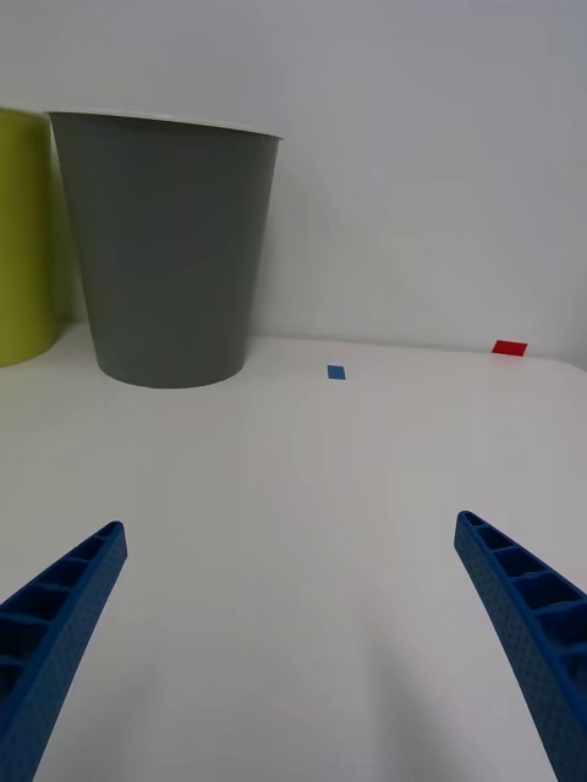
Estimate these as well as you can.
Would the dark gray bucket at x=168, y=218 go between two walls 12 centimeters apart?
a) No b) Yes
a
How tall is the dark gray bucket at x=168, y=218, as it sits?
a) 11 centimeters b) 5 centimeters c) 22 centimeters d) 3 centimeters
c
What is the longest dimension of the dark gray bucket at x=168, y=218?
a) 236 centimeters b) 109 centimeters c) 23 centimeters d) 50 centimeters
c
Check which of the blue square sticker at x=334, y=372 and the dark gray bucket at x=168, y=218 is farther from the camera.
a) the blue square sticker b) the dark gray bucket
a
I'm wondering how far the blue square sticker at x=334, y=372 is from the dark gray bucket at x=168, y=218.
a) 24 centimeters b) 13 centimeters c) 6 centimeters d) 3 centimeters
a
